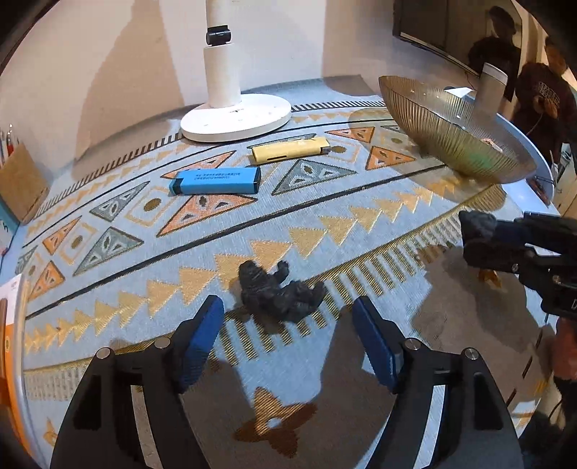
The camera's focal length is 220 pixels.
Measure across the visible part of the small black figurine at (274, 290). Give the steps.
Physical size ≈ 4.8 cm
Edges: (241, 288), (325, 294)
Size in pixels = √((325 - 241)² + (294 - 288)²) = 84 px
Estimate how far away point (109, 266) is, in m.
0.136
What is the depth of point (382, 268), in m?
0.137
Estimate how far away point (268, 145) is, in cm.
20.6
